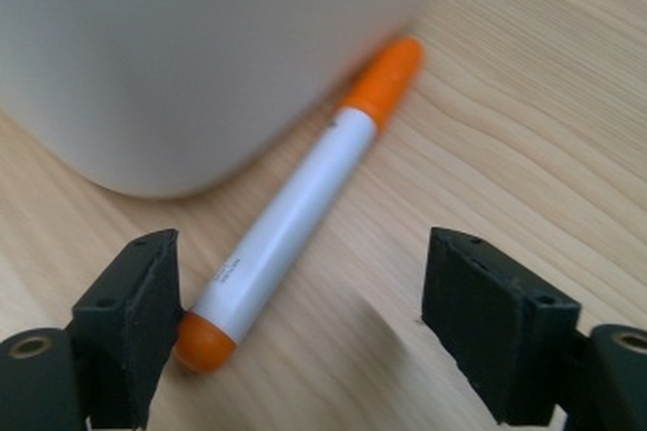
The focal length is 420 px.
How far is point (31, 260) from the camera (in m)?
0.114
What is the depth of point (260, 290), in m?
0.103
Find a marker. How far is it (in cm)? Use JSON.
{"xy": [218, 321], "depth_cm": 9.5}
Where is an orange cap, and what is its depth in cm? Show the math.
Pixel: (384, 82)
Opposite edges: (369, 66), (405, 90)
Span in pixels = √((405 - 369)² + (90 - 66)²) = 43 px
Actual span ≈ 1.5 cm
Depth = focal length × actual span / span in pixels = 420 × 1.5 / 43 = 14.7 cm
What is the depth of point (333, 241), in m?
0.126
